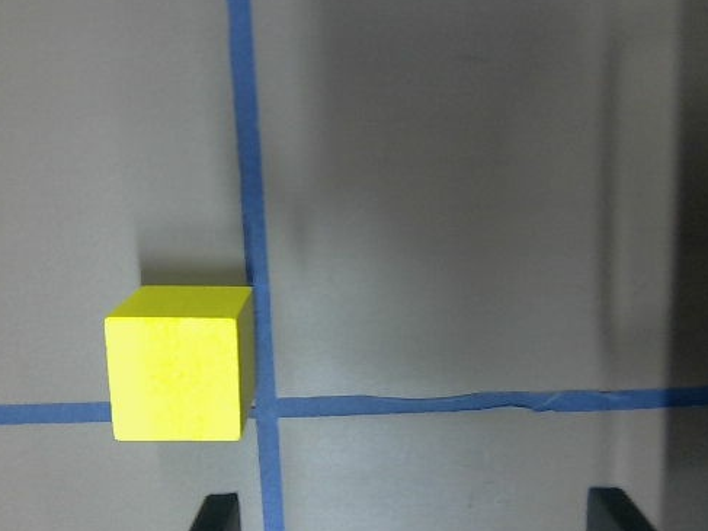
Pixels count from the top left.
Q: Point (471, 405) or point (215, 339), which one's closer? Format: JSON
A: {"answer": "point (215, 339)"}
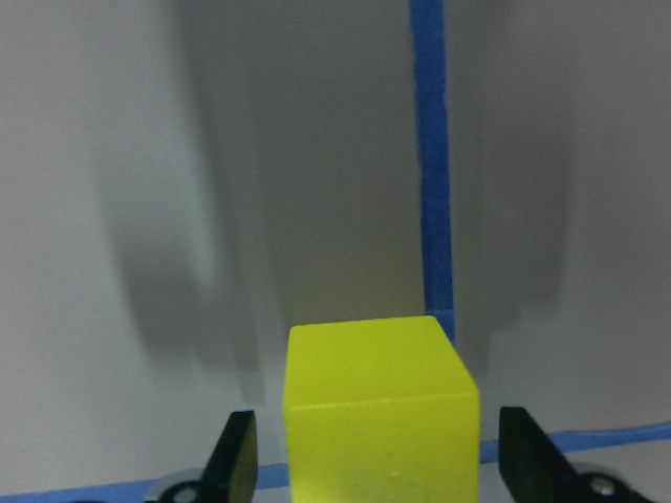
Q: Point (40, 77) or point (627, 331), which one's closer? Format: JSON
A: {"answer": "point (40, 77)"}
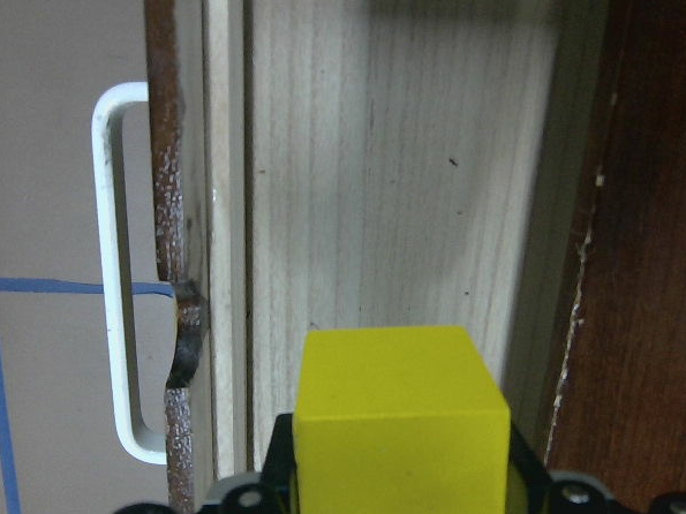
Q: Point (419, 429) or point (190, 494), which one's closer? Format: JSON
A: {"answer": "point (419, 429)"}
